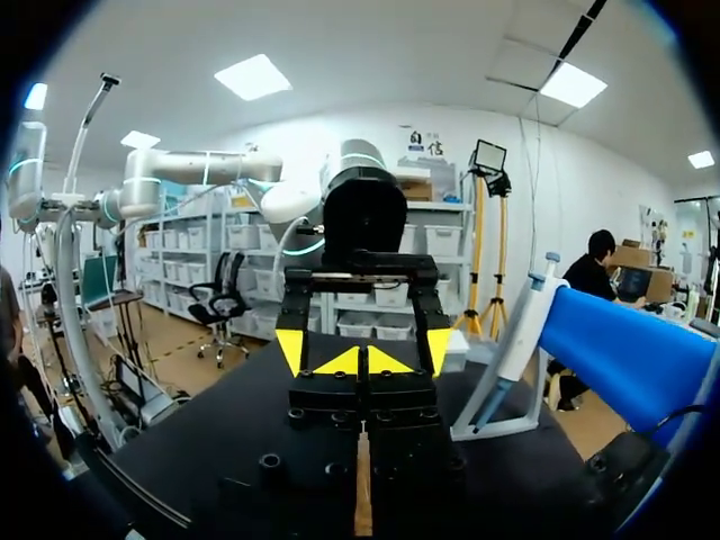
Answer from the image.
- Can you tell how far the surface at <206, 425> is from the camera? I need it in feet.
- 0.9 feet
- How far off is the surface at <477, 295> from whoever took this picture? I need it in feet.
- 7.1 feet
- From this vantage point, how far off is the surface at <458, 179>? I need it in feet.
- 7.1 feet
- Give me the range from the camera to the surface at <245, 279>. I need it in feet.
- 6.9 feet
- Assess if the surface at <546, 165> is at a larger distance from the camera than the surface at <494, 171>. Return a boolean.
- true
- What's the range from the camera to the surface at <404, 296>? I need it in feet.
- 6.0 feet
